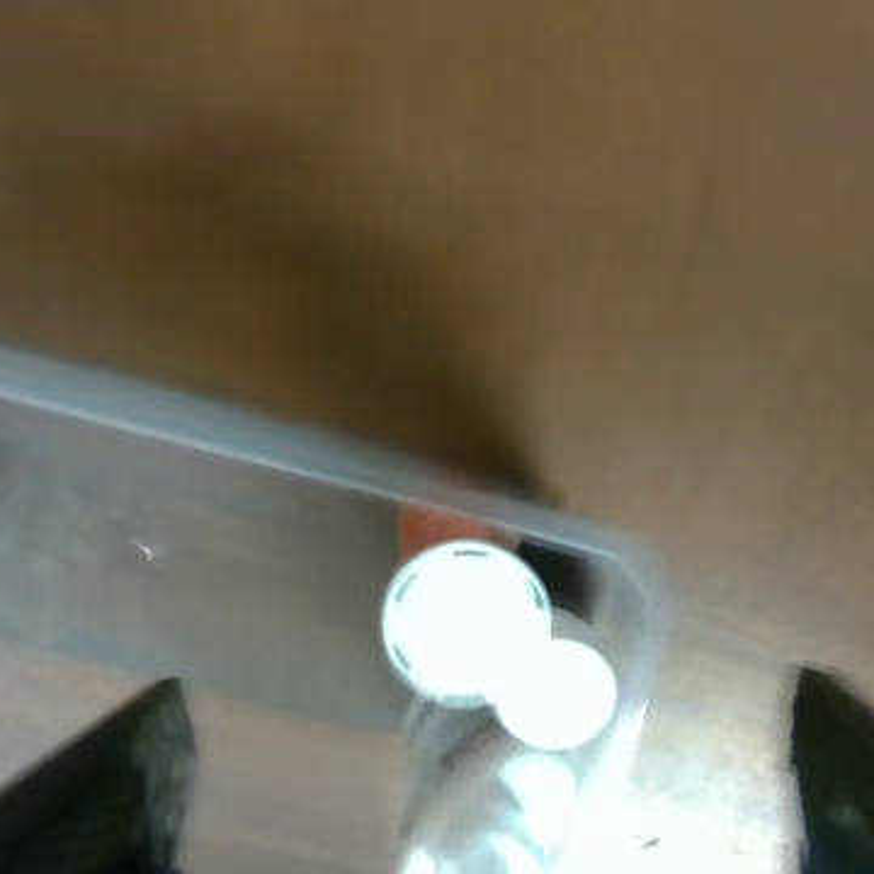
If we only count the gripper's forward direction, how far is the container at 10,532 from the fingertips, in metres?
Around 0.174 m.
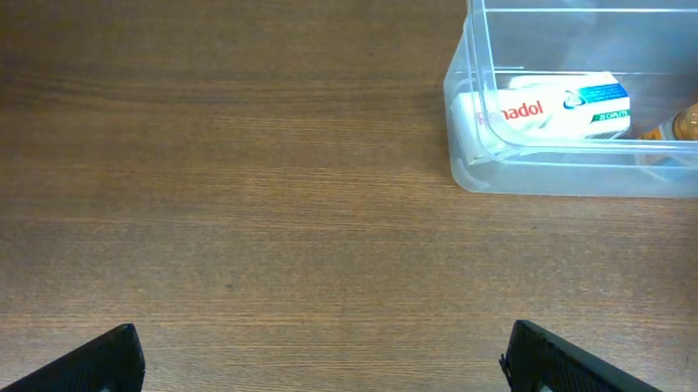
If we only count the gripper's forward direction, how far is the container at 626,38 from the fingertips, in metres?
Around 0.280 m.
